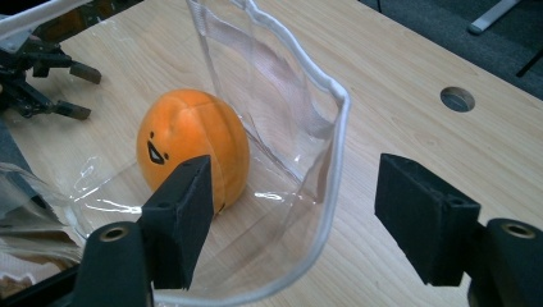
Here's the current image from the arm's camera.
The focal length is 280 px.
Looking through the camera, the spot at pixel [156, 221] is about 2.7 inches away.
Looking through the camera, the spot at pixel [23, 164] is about 15.0 inches away.
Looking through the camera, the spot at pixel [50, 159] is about 14.8 inches away.
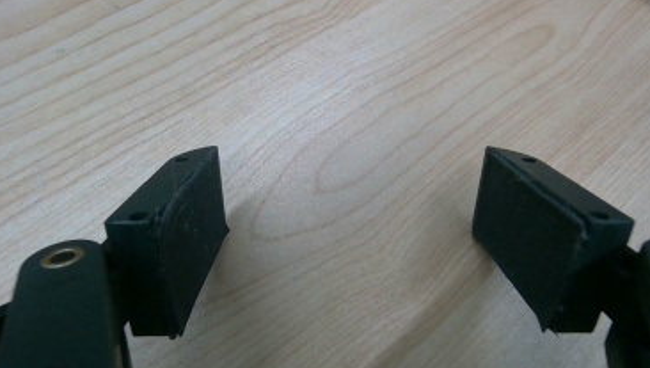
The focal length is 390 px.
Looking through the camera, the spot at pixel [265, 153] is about 4.5 inches away.
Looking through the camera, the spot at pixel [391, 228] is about 4.2 inches away.
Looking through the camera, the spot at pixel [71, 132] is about 4.6 inches away.
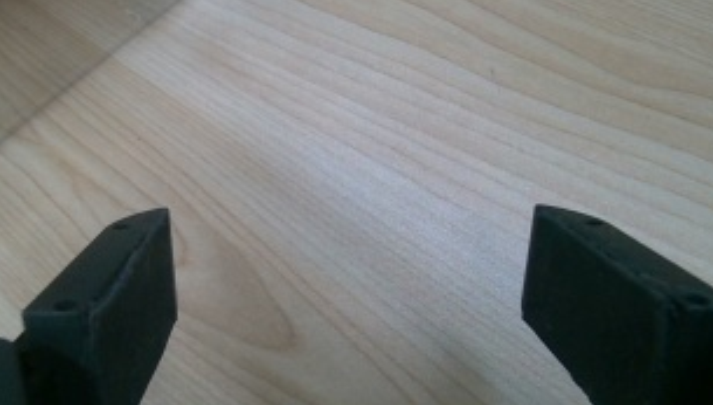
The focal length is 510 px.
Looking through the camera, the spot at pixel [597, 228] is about 3.5 inches away.
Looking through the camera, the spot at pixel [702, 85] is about 6.4 inches away.
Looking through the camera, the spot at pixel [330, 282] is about 5.2 inches away.
